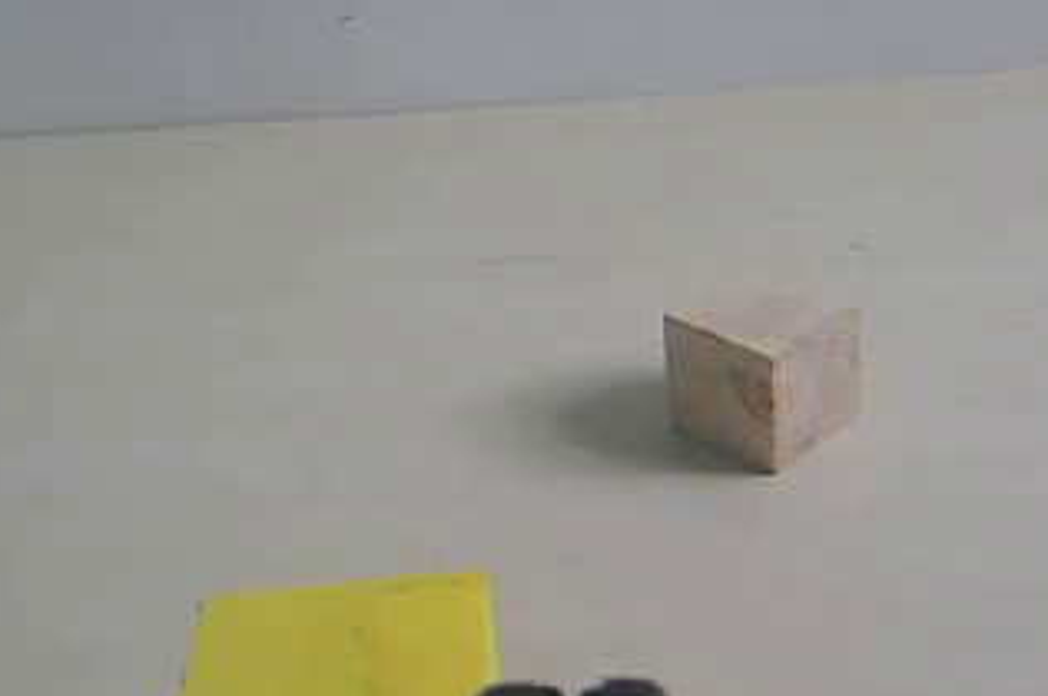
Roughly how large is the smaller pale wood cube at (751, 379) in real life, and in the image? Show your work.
Actual size ≈ 5.5 cm
Opposite edges: (668, 379), (860, 379)
Size in pixels = 860 − 668 = 192 px
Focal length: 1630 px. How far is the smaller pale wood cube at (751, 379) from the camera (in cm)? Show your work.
Distance = focal length × actual size ÷ size in pixels = 1630 × 5.5 ÷ 192 = 46.7 cm
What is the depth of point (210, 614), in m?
0.33
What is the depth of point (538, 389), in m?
0.51
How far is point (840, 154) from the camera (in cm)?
62.7
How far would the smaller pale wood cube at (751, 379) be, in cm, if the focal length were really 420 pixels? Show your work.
Distance = focal length × actual size ÷ size in pixels = 420 × 5.5 ÷ 192 = 12.0 cm
